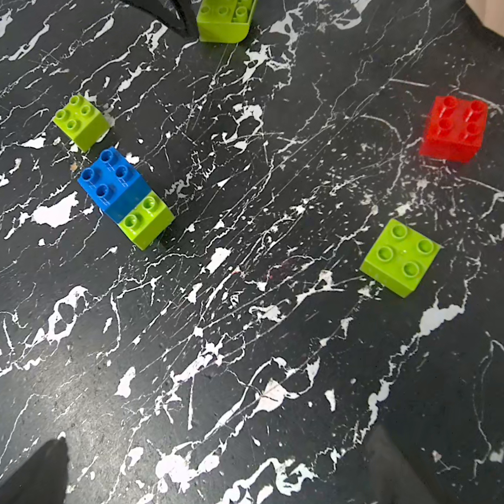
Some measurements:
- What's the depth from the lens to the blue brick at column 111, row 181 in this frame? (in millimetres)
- The blue brick at column 111, row 181 has a depth from the camera of 226 millimetres.
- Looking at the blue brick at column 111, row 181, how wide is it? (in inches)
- To grasp the blue brick at column 111, row 181, the gripper must open about 1.4 inches.
